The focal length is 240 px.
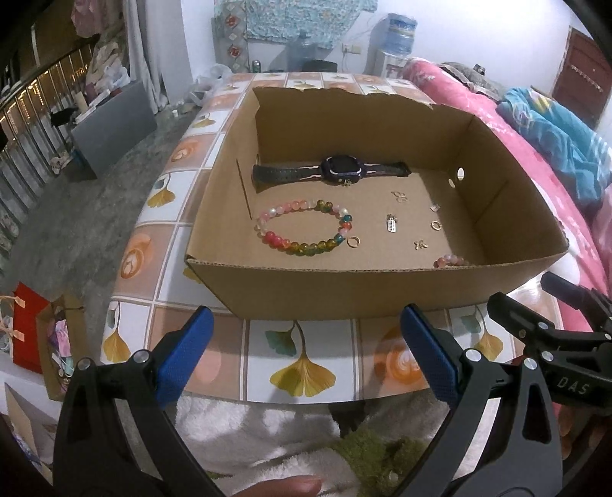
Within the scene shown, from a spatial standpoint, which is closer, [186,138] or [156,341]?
[156,341]

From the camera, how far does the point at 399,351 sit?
185mm

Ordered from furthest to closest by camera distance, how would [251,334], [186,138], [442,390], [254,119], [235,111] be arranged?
[235,111], [186,138], [254,119], [251,334], [442,390]

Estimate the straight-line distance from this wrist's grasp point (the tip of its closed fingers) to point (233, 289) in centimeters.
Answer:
4.3

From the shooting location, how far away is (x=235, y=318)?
198mm

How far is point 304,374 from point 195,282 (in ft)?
0.443

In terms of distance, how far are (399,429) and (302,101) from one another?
1.335 feet

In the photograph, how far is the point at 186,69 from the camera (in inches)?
46.99

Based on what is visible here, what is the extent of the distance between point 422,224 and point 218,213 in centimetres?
22.5

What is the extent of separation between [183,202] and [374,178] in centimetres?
25.0

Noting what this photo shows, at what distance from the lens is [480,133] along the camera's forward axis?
0.731ft

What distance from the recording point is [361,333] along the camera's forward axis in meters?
0.194

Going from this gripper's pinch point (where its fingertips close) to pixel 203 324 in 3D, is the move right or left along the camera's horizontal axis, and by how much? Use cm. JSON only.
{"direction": "left", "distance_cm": 4.7}

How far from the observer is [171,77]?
1216 mm

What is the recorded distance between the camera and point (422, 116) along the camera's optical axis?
0.244m

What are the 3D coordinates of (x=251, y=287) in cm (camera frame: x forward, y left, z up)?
(12.7, 3.1, -2.4)

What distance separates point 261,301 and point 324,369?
0.283 feet

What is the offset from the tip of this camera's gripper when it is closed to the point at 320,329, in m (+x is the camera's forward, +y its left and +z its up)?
(0.065, -0.012, -0.040)

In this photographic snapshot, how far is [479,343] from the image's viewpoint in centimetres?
18.2

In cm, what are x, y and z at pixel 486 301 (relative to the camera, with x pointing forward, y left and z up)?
(20.1, -19.9, -6.4)

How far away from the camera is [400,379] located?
0.172 meters

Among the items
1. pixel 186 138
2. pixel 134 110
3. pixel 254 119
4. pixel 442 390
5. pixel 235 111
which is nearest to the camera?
pixel 442 390

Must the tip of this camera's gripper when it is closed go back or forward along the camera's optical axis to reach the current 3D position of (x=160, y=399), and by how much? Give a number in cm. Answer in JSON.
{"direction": "back", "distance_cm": 7.9}

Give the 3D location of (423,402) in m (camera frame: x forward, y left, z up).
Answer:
(0.209, -0.138, -0.190)

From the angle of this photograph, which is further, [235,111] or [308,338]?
[235,111]

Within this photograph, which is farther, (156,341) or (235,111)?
(235,111)
